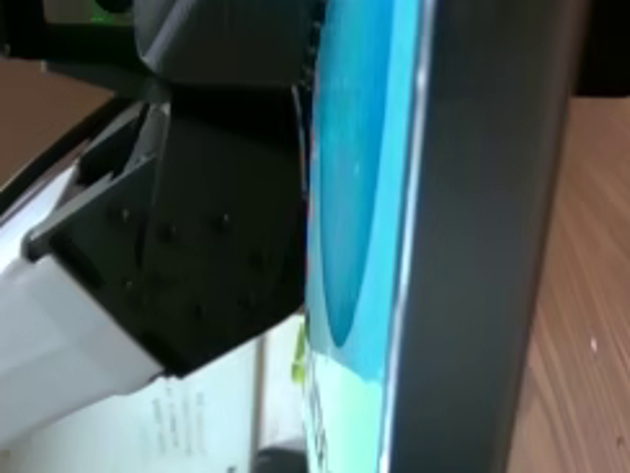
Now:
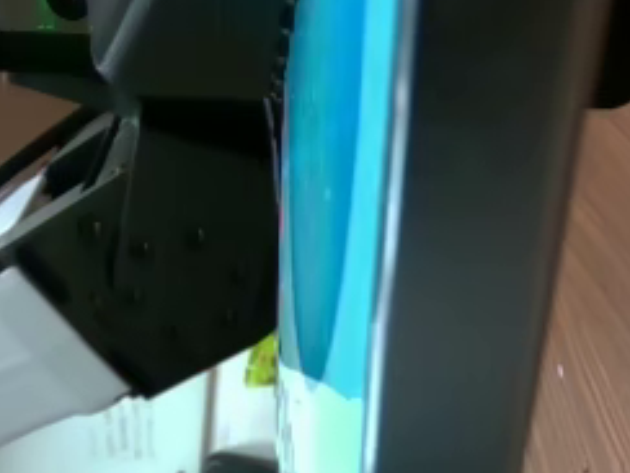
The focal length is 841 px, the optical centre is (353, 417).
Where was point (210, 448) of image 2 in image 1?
[259, 444]
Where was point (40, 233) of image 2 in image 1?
[73, 221]
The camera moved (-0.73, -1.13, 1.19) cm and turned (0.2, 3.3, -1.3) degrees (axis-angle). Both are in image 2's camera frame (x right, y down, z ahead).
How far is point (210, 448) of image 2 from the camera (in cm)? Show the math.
In image 1: (259, 444)
Lens distortion: small
With the camera's turn undone = (259, 444) rotated by (-0.2, -3.3, 1.3) degrees = (209, 444)
Shift in y = 444 - 448 = -4 px, too small to triangulate
Depth by eye ≈ 269.5 cm
